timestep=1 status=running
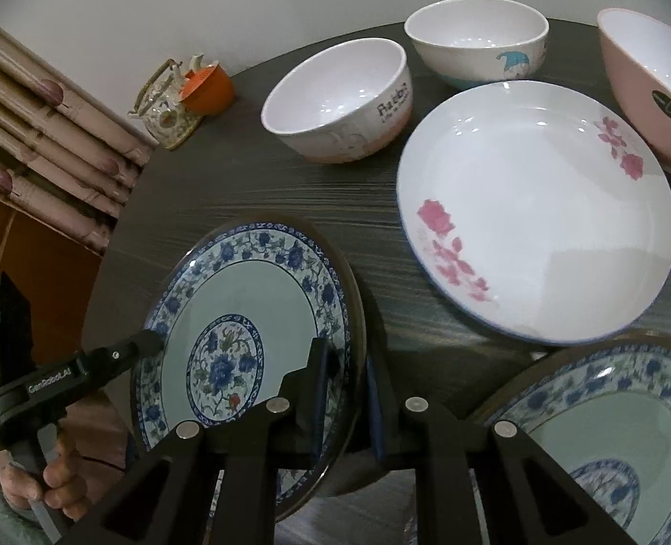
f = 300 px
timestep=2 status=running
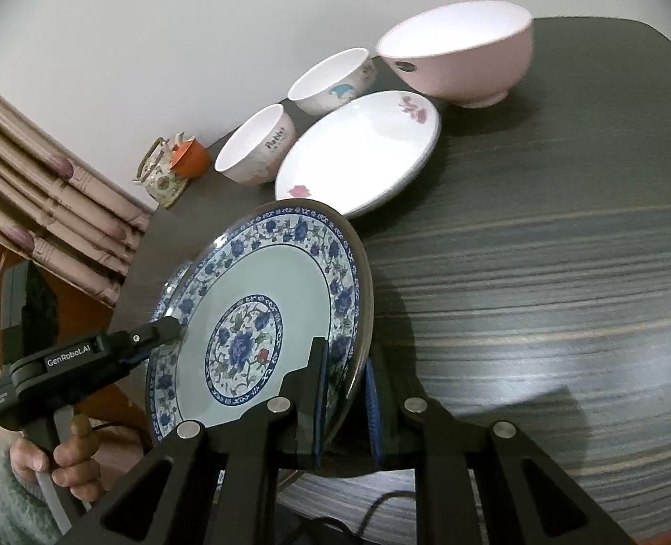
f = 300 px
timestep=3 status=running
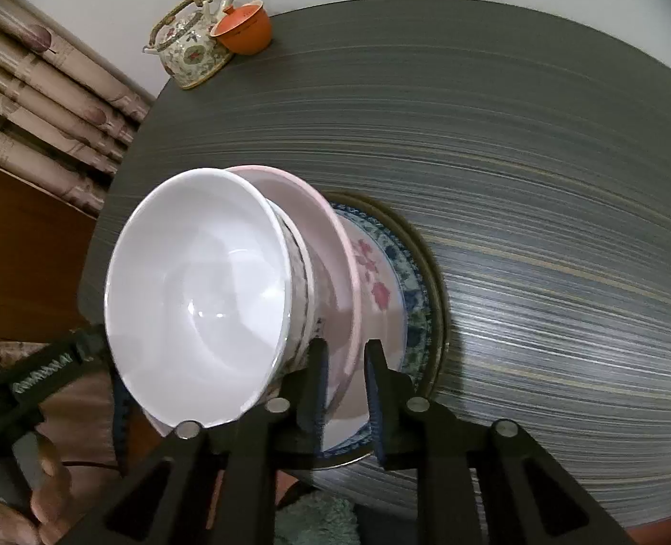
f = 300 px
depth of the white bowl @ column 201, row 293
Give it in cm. 15.1 cm
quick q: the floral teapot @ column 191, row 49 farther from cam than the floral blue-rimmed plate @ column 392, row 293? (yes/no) yes
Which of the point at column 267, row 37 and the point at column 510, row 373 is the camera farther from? the point at column 267, row 37
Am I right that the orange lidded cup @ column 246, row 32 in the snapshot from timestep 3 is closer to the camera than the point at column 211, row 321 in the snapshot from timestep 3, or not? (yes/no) no
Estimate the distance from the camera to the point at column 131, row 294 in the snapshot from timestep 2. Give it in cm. 53.2 cm
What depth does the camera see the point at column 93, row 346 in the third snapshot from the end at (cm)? 37.5 cm
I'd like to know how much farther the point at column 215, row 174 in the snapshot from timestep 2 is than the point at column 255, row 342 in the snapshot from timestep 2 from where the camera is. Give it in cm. 34.3 cm
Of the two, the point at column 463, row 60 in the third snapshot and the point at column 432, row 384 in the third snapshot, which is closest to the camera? the point at column 432, row 384 in the third snapshot
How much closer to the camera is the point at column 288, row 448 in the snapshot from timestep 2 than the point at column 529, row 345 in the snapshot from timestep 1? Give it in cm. 5.9 cm
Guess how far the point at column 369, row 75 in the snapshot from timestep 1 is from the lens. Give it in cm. 20.6 cm
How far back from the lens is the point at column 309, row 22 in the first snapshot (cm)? 32.2 cm
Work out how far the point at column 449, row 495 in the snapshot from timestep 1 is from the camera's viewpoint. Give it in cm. 4.4 cm
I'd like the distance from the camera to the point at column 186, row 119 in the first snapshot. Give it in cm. 41.3 cm
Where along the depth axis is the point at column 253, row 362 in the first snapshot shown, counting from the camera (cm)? 16.5 cm
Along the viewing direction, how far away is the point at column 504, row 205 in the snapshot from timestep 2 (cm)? 17.6 cm
